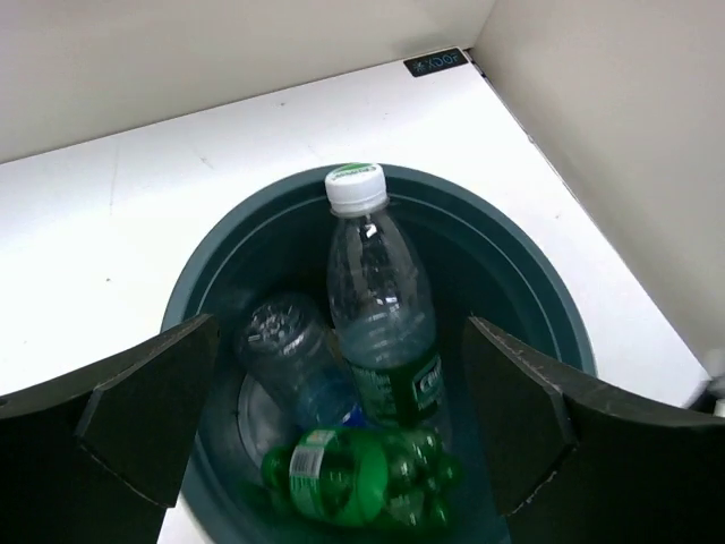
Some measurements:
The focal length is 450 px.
Q1. What's the distance between the gripper's fingertips and the green bottle at x=346, y=476?
A1. The fingertips are 12.4 cm from the green bottle at x=346, y=476.

Q2. How deep is the bin at x=489, y=272 relative to the fingertips, in the gripper's pointing direction?
A2. That'd be 12.1 cm.

Q3. Which side of the fingers is the bin at x=489, y=272 on, and how far over?
A3. Just about 10.1 cm to the right.

